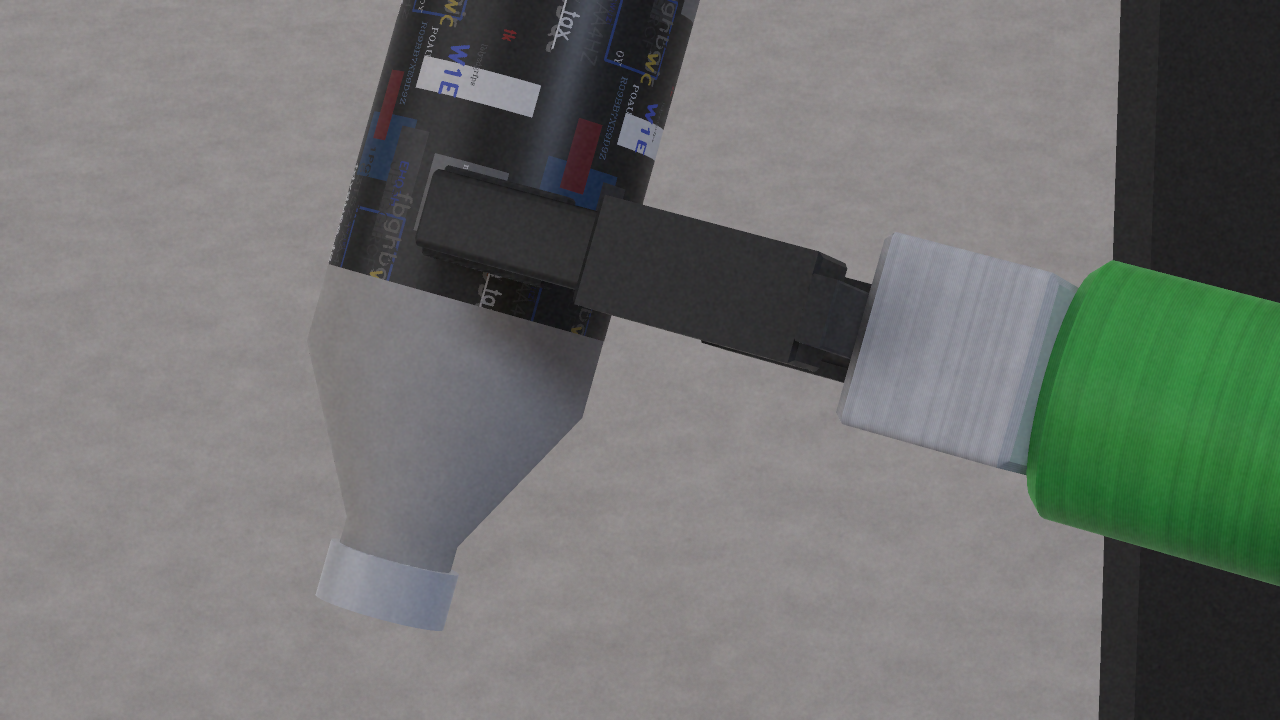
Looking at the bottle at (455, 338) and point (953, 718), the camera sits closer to the bottle at (455, 338).
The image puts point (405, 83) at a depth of 692 millimeters.
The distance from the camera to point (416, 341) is 682 millimeters.
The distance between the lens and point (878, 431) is 644 millimeters.
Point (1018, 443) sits 639 millimeters from the camera.
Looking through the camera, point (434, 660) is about 2723 millimeters away.
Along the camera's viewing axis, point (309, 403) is 3213 millimeters out.
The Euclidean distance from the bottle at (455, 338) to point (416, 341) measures 8 millimeters.
